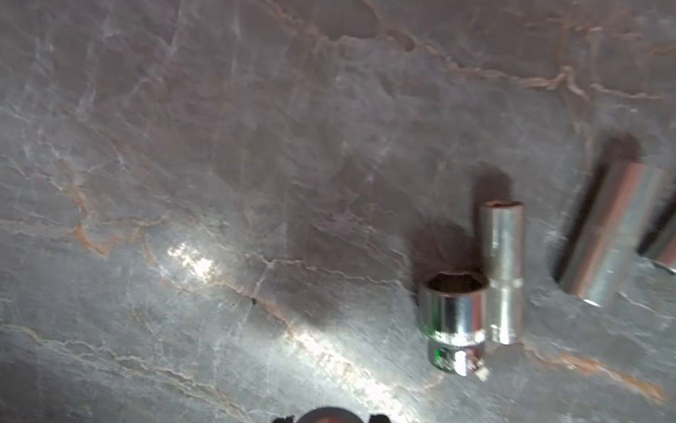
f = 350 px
Question: Estimate depth: the spot at (521, 105).
Answer: approximately 129 mm

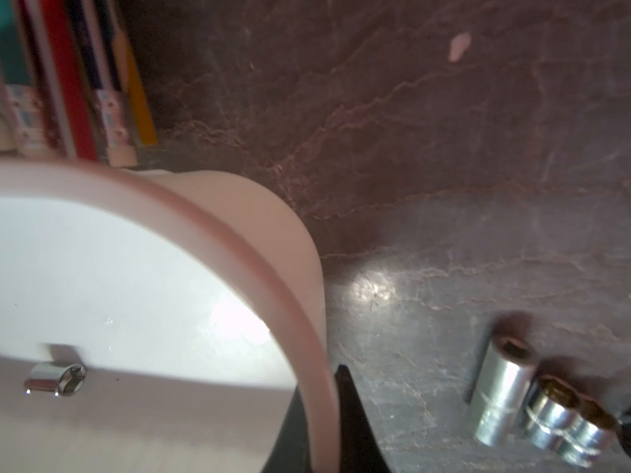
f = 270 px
Question: Estimate depth: the spot at (538, 367).
Answer: approximately 119 mm

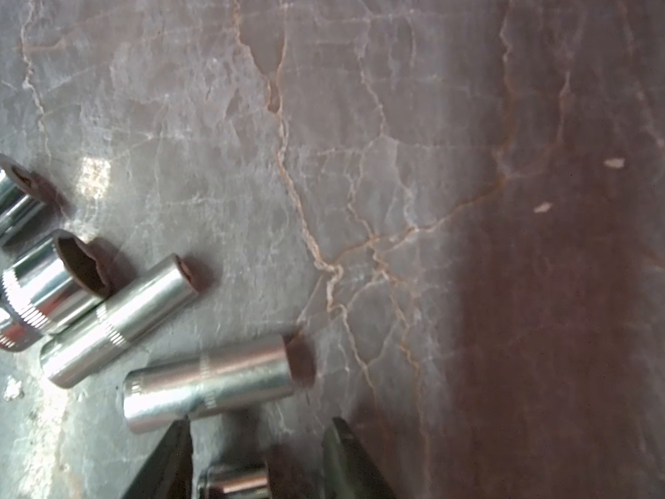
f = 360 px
Question: Estimate depth: the spot at (615, 161).
Answer: approximately 147 mm

